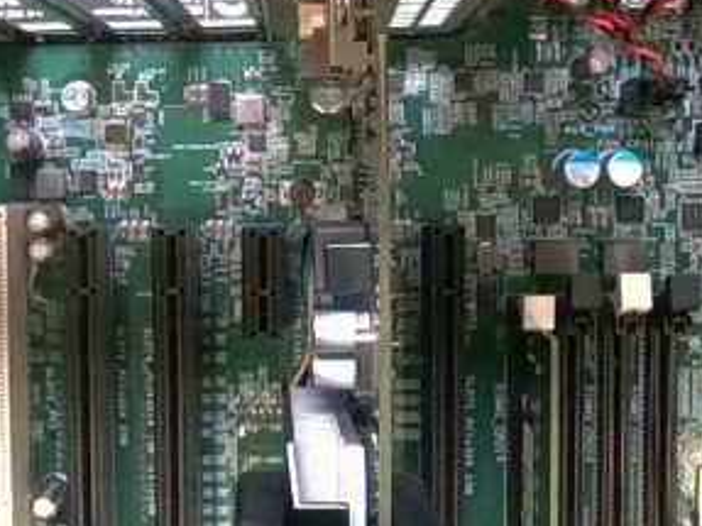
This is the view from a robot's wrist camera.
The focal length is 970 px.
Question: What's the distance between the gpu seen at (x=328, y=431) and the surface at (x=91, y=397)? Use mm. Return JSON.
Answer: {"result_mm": 84}

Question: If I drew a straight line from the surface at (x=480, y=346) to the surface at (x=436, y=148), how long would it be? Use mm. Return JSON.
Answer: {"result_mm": 46}

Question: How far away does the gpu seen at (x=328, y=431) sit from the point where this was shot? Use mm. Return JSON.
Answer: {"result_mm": 154}

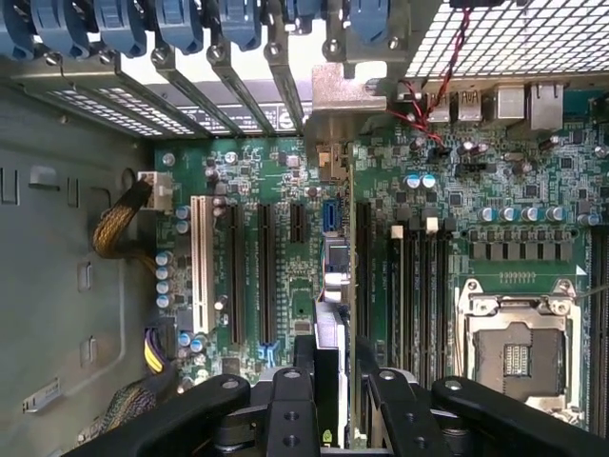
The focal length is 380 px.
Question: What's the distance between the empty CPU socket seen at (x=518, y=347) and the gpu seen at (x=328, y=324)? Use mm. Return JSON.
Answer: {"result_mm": 151}

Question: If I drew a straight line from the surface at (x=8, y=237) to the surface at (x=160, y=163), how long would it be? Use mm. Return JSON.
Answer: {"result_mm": 112}

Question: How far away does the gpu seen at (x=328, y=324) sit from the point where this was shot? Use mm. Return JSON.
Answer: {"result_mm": 150}

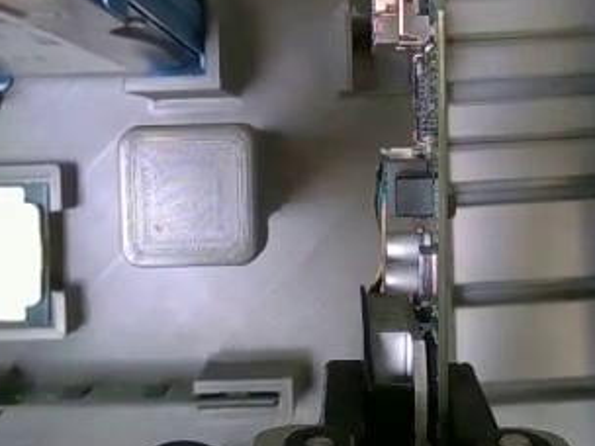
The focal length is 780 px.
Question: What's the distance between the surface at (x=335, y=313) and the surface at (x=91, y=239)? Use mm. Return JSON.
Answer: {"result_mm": 98}

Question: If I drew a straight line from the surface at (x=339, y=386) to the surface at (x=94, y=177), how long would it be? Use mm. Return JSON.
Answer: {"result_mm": 178}

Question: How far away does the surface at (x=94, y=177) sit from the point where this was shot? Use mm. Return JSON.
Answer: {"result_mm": 300}

